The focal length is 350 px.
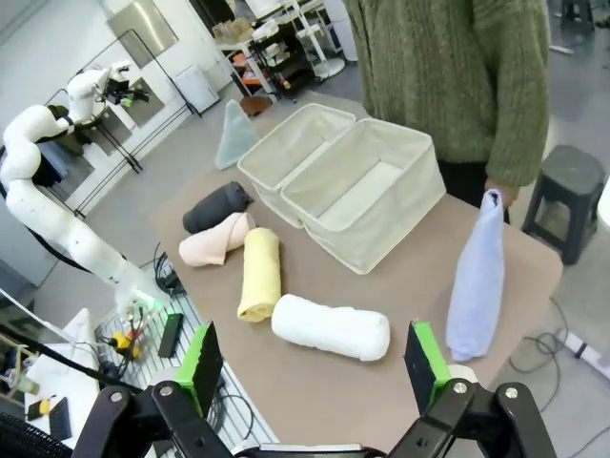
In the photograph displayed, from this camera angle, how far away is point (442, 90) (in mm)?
595

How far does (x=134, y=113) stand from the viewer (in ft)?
12.76

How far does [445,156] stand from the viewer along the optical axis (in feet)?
2.33

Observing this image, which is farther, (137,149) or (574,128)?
(137,149)

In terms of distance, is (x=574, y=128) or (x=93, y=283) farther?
(x=93, y=283)

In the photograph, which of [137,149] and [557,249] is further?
[137,149]

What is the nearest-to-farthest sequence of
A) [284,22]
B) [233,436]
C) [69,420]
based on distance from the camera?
[233,436] < [69,420] < [284,22]

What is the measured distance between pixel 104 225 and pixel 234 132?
3.16 m

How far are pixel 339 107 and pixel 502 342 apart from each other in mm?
2655

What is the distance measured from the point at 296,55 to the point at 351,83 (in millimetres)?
588

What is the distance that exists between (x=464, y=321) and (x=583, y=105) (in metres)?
2.31

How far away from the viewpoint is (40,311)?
3.23m

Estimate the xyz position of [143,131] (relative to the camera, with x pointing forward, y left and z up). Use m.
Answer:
(4.049, 2.124, 1.397)

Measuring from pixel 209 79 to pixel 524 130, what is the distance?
4.55 meters

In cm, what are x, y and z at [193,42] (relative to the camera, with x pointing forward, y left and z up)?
(388.5, 146.9, 256.4)

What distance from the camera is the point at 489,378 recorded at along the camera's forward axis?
468 millimetres

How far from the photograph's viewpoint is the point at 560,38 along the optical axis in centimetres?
217.1

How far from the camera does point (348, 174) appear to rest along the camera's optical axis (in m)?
0.82

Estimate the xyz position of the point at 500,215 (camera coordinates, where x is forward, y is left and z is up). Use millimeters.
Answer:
(441, -278, 33)

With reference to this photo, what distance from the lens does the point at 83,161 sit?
146.01 inches

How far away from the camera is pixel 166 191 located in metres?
3.22

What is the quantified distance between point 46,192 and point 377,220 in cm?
451.6

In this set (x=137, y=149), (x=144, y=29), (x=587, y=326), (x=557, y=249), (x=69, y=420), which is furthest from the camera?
(x=137, y=149)
